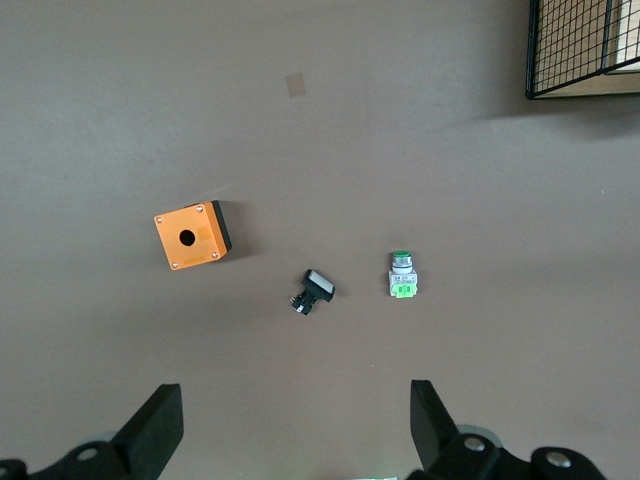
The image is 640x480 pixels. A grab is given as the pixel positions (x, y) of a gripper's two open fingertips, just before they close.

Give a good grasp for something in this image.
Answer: [[310, 295], [327, 271]]

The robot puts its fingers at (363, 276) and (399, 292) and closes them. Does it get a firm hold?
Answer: No

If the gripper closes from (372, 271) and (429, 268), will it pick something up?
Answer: Yes

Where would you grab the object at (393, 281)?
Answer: [[381, 272], [420, 272]]

